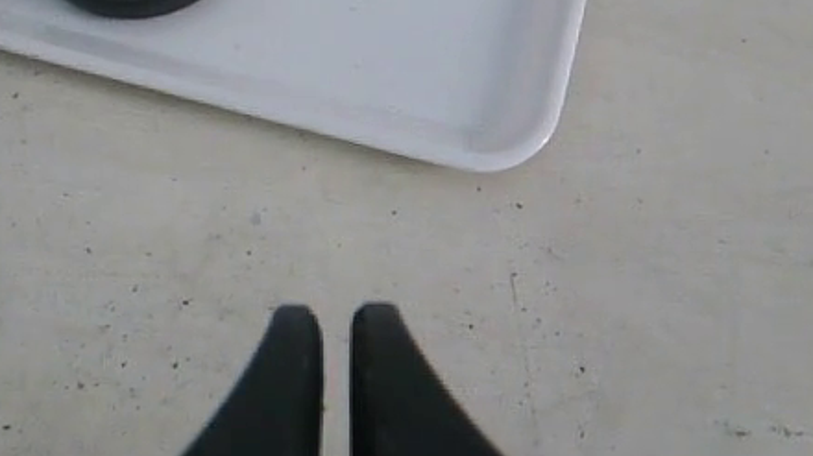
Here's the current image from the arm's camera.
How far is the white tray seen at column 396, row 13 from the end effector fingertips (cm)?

26.2

